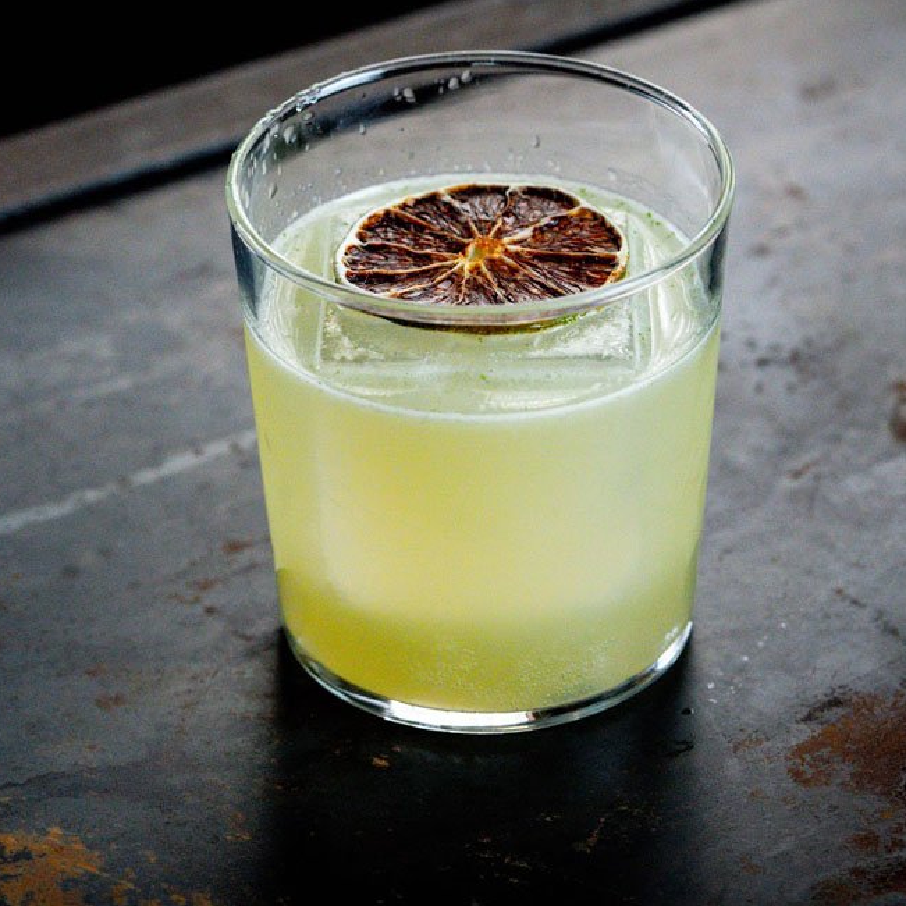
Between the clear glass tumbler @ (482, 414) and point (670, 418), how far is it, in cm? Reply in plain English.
The vector from point (670, 418) to the clear glass tumbler @ (482, 414) has a length of 3.6 cm.
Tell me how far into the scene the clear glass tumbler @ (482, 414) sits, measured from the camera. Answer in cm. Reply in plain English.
The z-distance from the camera to the clear glass tumbler @ (482, 414) is 42.6 cm.
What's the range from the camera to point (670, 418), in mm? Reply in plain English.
The range from the camera to point (670, 418) is 441 mm.
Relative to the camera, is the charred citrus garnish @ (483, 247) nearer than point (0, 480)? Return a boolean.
true
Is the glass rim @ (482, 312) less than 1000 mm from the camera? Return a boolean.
true
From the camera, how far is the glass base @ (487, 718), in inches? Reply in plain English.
The distance from the camera to the glass base @ (487, 718) is 18.2 in.
